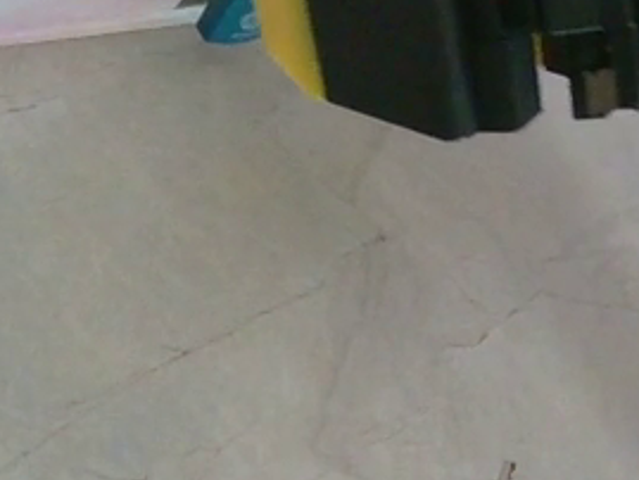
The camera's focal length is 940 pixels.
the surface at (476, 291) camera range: 355 mm.
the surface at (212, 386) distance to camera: 270 mm.
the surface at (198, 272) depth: 284 mm.
